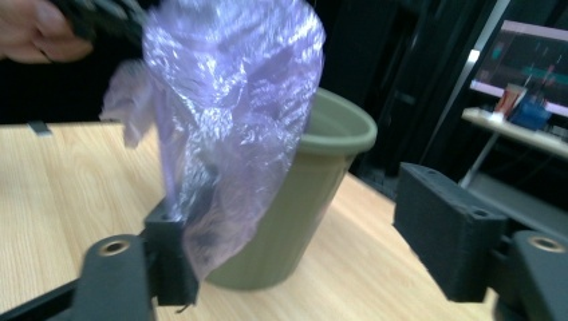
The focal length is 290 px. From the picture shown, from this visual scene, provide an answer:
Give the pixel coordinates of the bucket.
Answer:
(334,134)

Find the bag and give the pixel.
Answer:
(221, 80)

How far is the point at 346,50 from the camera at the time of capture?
63.93 inches

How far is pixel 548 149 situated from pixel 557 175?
58.7 centimetres

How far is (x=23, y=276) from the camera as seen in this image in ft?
0.892

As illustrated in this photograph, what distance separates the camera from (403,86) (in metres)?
1.670

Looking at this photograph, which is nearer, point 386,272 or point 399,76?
point 386,272

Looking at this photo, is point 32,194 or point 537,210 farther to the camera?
point 537,210

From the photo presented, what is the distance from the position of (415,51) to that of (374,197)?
1.220 m

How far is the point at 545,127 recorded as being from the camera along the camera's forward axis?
1413 millimetres

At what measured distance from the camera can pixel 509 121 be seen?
136.4cm

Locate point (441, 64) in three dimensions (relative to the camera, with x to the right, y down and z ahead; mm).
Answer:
(1083, -662, 1973)

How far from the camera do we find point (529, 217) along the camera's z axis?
1615mm

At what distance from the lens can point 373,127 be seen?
0.287 metres

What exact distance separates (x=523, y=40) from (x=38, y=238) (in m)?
2.065

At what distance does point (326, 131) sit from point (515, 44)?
68.75 inches

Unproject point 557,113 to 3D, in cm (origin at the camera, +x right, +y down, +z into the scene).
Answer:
(138.9, -24.6, 145.9)

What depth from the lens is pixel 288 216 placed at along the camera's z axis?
27.1cm

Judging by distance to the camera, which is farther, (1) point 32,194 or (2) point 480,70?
(2) point 480,70
